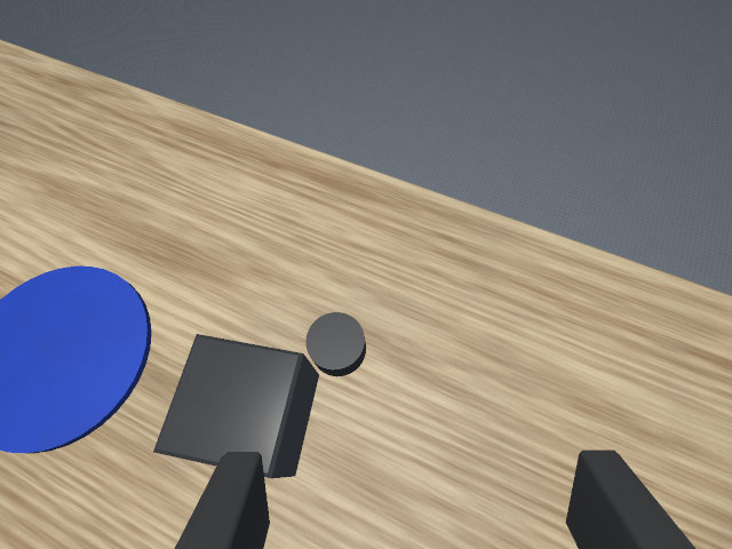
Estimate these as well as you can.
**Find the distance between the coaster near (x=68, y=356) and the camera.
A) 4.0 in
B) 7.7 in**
B

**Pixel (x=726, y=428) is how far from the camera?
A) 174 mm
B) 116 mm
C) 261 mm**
A

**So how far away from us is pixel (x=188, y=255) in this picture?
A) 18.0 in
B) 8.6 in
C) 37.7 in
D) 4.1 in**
B

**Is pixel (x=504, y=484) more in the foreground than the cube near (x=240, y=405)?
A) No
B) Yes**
A

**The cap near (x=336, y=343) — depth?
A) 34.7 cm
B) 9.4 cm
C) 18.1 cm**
C

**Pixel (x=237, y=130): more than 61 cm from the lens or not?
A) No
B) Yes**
A

